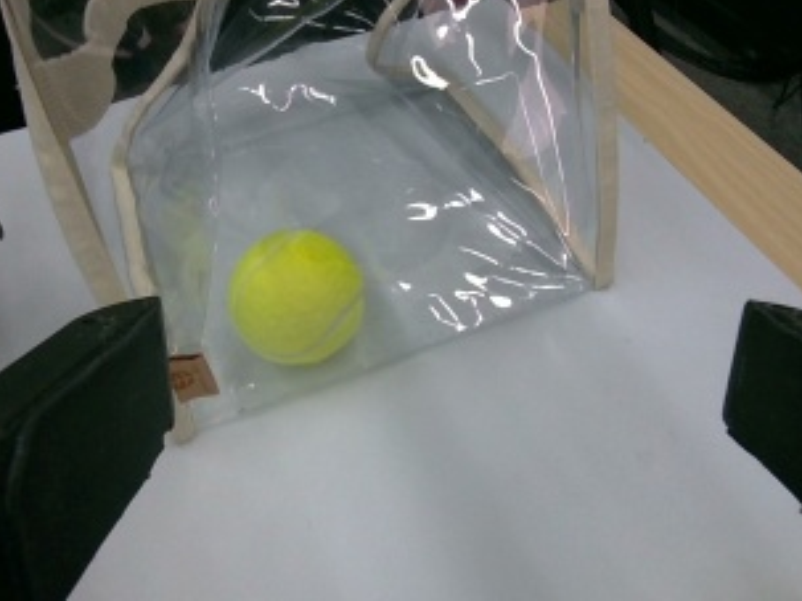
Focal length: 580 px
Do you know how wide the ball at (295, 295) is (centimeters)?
~6.3 cm
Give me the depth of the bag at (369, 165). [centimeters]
~38.7 cm
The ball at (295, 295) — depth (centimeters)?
~25.8 cm
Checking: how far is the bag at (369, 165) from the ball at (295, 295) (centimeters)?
~15.7 cm
